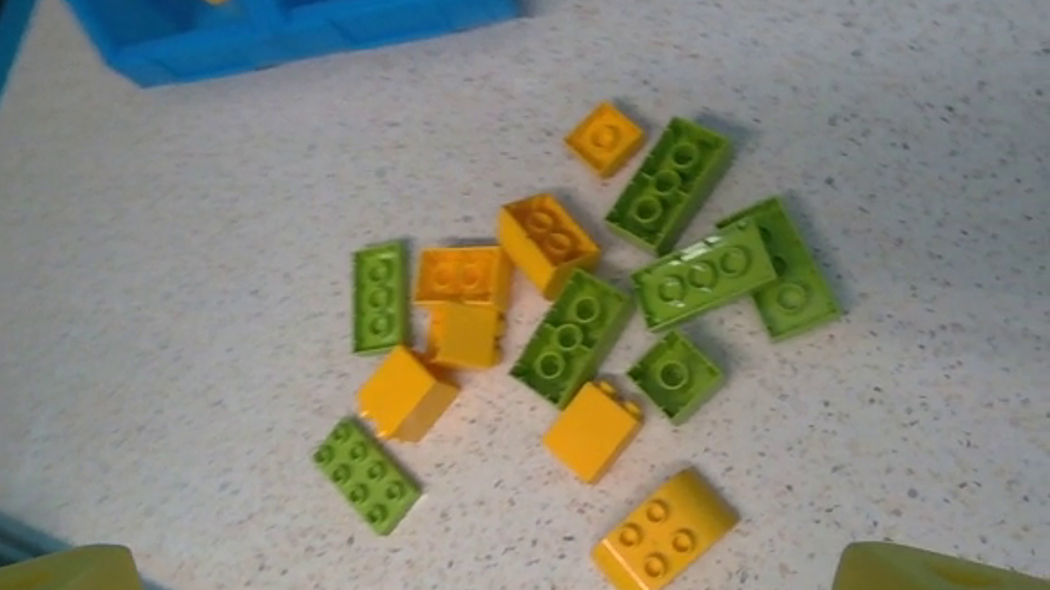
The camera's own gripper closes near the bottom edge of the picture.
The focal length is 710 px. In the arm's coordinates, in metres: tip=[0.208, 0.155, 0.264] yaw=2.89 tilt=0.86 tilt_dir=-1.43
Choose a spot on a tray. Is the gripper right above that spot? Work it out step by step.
Tray: at (308, 29)
Spot straight below the gripper: (715, 554)
Gap right in the picture ≈ -0.201 m
Gap up in the picture ≈ 0.309 m
Picture right, in the arm's axes = (cos(yaw), sin(yaw)) = (cos(2.89), sin(2.89)) = (-0.969, 0.249)
Picture up, in the arm's axes = (-sin(yaw), cos(yaw)) = (-0.249, -0.969)
Move = gap right · picture right + gap up · picture up = -0.201 · (-0.969, 0.249) + 0.309 · (-0.249, -0.969) = (0.118, -0.349) m
Target = tip + move = (0.208, 0.155) + (0.118, -0.349) = (0.326, -0.194) m
Length of the move = √(0.118² + (-0.349)²) = 0.368 m
Lined up (within 0.02 m)? 0.368 ≥ 0.02, so no
